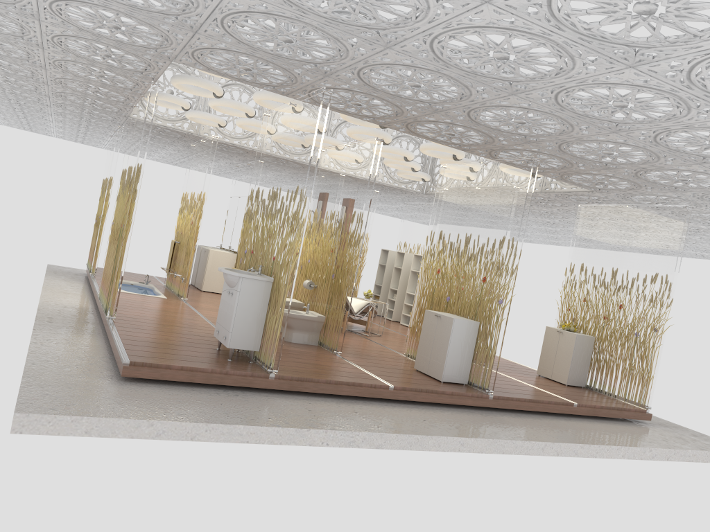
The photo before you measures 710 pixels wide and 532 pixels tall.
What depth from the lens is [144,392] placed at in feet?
15.6

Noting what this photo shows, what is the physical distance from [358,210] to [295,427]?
3.32m

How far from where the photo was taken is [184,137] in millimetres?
11736

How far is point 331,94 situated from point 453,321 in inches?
111

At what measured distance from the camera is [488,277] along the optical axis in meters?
6.92

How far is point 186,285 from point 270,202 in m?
3.79

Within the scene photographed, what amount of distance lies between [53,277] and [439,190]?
686 cm

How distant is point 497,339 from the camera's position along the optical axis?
21.7 ft

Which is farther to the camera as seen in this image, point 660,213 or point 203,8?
point 660,213

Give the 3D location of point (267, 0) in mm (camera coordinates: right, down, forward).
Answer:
(-602, -1825, 4220)

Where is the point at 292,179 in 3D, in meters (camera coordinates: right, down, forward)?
(-0.59, -0.81, 5.79)

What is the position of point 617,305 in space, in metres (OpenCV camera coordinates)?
(3.55, 0.54, 8.33)

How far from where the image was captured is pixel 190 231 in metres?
9.77

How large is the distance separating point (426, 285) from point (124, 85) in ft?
15.5

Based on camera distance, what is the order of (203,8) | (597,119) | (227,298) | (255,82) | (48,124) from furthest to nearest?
(48,124) → (255,82) → (227,298) → (597,119) → (203,8)

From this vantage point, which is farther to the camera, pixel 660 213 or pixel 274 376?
pixel 660 213

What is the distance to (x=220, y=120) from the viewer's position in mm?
10625

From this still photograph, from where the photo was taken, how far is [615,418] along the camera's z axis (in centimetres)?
765

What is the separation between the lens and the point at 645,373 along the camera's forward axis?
777 centimetres

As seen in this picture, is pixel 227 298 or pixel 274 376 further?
pixel 227 298

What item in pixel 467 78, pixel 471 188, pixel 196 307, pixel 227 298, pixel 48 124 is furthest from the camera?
pixel 48 124

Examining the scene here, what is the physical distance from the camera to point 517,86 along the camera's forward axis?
16.5ft

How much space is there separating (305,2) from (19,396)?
128 inches
